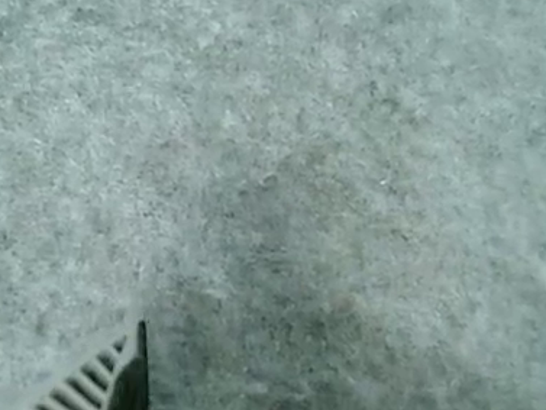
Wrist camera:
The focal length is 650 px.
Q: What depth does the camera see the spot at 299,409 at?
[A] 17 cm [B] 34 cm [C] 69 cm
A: A
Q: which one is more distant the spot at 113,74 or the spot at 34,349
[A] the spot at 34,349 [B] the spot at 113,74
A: B
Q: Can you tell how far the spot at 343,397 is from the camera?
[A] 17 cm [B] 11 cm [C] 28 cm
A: A
